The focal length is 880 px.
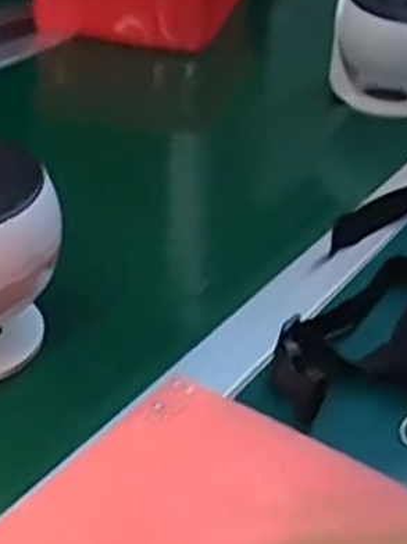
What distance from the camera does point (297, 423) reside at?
18.57 inches

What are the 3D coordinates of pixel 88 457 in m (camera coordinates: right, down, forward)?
(-0.056, 0.090, 0.432)

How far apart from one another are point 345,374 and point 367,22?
0.43m

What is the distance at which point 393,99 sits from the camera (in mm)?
865

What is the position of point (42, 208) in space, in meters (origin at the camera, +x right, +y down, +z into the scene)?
(-0.083, -0.033, 0.469)

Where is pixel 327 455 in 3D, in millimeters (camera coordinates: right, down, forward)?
(61, 90, 430)

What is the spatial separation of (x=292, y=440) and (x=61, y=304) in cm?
83.1

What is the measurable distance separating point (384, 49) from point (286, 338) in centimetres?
42.2

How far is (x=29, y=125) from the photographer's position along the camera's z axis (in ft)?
3.64

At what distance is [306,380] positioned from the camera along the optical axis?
1.529 feet

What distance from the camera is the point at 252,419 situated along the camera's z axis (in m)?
0.45

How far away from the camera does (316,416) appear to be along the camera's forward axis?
471 mm

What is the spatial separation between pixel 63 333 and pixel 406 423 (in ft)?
2.80

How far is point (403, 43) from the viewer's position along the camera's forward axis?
795mm

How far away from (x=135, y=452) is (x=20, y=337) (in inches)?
4.97

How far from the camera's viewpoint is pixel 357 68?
0.86 m

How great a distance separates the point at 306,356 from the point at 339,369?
20 millimetres

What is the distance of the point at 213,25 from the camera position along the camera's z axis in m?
0.95
